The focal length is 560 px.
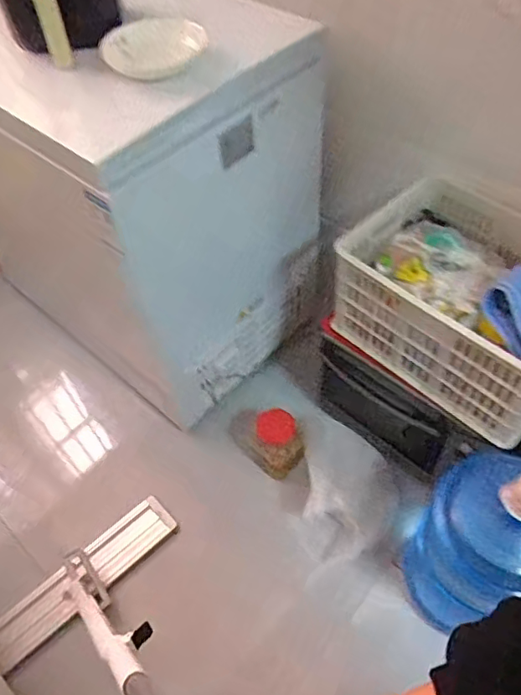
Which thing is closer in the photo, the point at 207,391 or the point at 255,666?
the point at 255,666

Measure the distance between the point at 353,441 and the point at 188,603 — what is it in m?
0.508

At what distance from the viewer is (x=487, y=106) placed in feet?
3.096

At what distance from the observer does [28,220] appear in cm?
144.5

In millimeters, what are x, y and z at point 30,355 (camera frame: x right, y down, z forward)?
(-1129, 38, 2733)

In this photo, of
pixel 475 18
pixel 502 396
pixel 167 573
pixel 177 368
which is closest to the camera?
pixel 475 18

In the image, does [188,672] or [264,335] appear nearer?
[188,672]

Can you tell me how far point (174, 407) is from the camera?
55.36 inches

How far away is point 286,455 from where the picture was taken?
4.374 feet

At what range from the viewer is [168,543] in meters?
1.258

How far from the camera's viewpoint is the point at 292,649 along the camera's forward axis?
1155 mm

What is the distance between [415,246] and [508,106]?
10.32 inches

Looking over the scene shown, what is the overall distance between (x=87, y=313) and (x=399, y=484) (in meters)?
0.919

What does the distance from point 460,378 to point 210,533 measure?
2.168 ft

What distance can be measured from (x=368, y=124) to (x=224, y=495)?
87.2 cm

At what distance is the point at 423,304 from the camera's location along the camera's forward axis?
0.962m

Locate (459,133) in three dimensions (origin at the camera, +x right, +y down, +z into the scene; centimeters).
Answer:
(36.3, -38.9, 102.8)

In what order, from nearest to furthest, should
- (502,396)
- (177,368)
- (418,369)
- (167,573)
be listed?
(502,396), (418,369), (167,573), (177,368)

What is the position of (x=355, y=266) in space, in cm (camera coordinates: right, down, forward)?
(17.2, -14.6, 101.1)

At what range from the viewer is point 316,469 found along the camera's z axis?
4.049 feet

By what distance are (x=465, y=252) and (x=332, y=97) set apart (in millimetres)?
389

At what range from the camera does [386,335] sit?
1099 mm

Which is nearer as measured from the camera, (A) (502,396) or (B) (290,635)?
(A) (502,396)
